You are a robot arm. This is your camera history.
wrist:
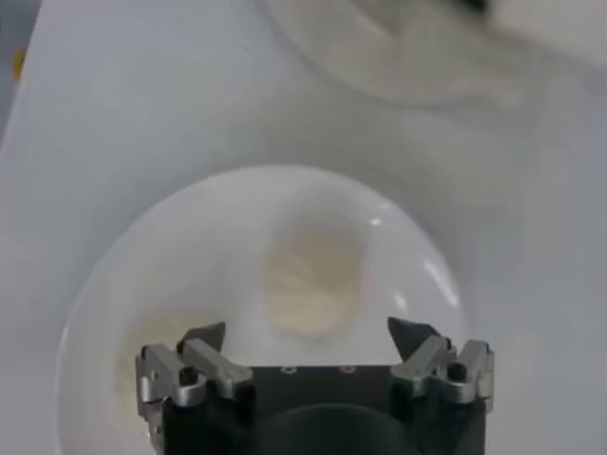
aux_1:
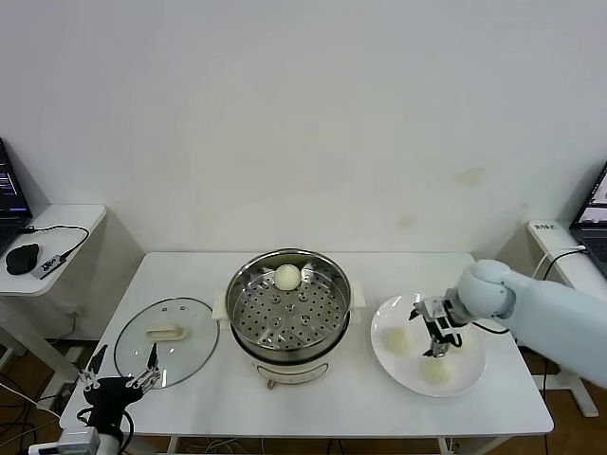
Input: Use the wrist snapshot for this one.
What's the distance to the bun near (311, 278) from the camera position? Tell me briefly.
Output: The camera depth at the bun near (311, 278) is 325 mm.
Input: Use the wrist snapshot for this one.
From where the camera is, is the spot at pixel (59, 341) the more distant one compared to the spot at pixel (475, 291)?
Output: no
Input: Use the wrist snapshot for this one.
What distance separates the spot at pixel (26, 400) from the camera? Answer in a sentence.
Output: The spot at pixel (26, 400) lies at roughly 268 mm from the camera.
